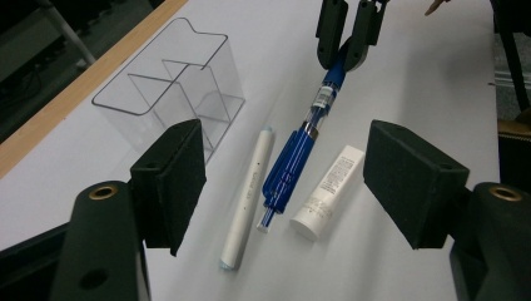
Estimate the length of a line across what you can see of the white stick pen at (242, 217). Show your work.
Physical size: about 14.5 cm
Endpoints: (228, 270), (269, 126)
Apparent size = sqrt((269 - 228)^2 + (270 - 126)^2) = 150 px
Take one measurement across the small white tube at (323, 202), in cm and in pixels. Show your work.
Physical size: about 8.9 cm
Endpoints: (302, 232), (361, 151)
Apparent size = sqrt((361 - 302)^2 + (232 - 151)^2) = 100 px
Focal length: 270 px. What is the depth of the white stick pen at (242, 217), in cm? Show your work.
Distance from the camera = focal length * physical size / apparent size = 270 * 14.5 / 150 = 26.1 cm
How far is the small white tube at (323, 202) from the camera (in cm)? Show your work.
Distance from the camera = focal length * physical size / apparent size = 270 * 8.9 / 100 = 24.0 cm
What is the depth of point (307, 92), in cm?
32.9
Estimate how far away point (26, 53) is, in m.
1.392
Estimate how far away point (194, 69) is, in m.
0.234
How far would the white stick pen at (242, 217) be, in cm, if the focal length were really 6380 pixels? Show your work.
Distance from the camera = focal length * physical size / apparent size = 6380 * 14.5 / 150 = 616.7 cm
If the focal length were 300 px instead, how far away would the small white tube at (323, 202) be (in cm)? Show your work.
Distance from the camera = focal length * physical size / apparent size = 300 * 8.9 / 100 = 26.7 cm
